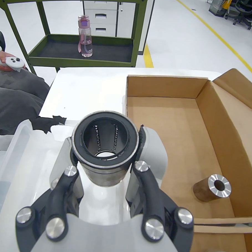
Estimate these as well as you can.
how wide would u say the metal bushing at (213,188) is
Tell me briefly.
Something like 40 mm.
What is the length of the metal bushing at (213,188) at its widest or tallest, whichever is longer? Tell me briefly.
I'd put the metal bushing at (213,188) at 63 mm.
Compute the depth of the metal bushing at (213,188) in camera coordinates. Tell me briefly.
About 205 mm.
